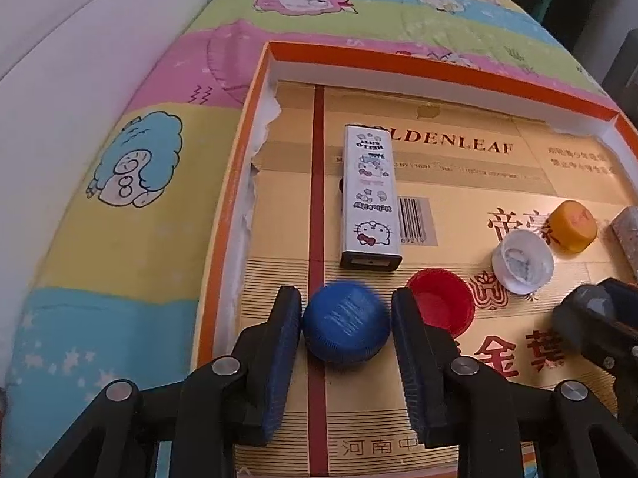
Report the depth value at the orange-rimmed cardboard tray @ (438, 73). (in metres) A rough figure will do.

0.24 m

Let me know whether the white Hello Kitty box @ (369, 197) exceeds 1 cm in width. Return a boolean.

true

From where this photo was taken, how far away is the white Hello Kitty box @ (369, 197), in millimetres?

163 mm

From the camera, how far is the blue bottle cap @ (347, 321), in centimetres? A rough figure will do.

11 cm

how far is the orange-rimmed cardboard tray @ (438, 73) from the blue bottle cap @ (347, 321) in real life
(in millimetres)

188 mm

